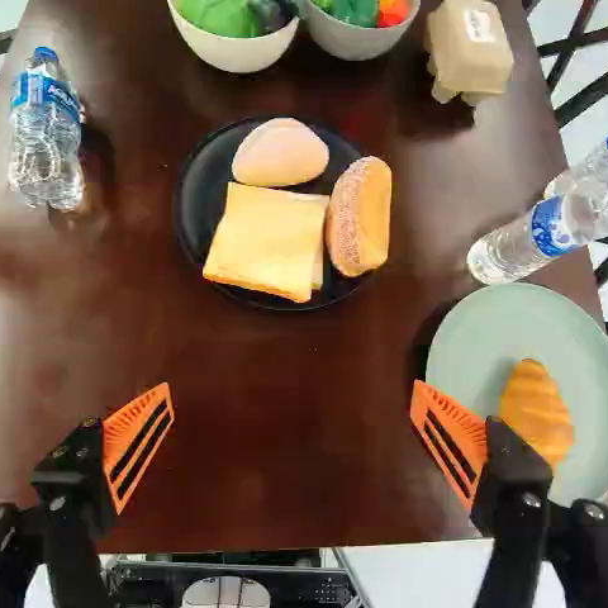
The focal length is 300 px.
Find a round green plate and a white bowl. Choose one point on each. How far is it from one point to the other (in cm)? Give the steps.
Round green plate: pixel (504, 323), depth ≈ 35.9 cm
White bowl: pixel (241, 56), depth ≈ 36.2 cm
Gap across the image ≈ 45.4 cm
Depth gap = 36.2 − 35.9 = 0.3 cm
Straight-line distance = √(gap across the image² + depth gap²) = √(45.4² + 0.3²) = 45.4 cm
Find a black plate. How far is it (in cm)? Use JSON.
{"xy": [200, 189], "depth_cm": 35.2}
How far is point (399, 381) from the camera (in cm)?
33.6
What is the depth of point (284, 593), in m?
0.615
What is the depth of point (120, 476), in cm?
12.4
